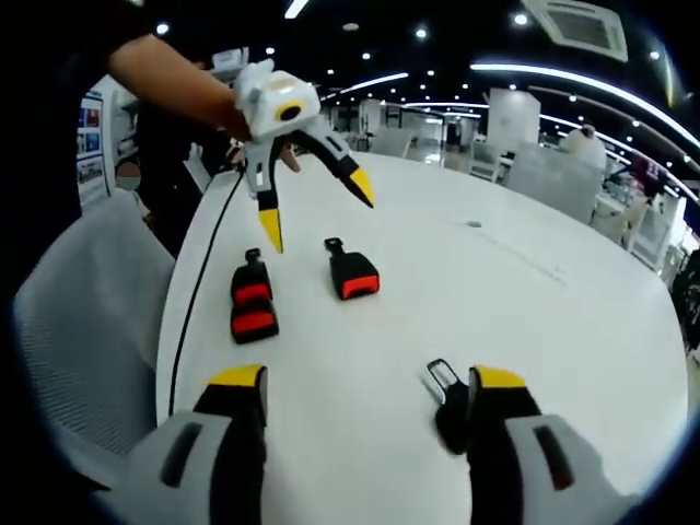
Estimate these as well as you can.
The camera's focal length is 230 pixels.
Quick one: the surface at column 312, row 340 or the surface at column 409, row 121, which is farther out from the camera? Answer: surface at column 409, row 121
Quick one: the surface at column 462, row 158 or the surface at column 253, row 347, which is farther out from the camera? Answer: surface at column 462, row 158
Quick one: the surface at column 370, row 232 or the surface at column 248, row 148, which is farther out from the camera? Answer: surface at column 370, row 232
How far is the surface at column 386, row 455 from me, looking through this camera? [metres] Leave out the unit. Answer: 0.127
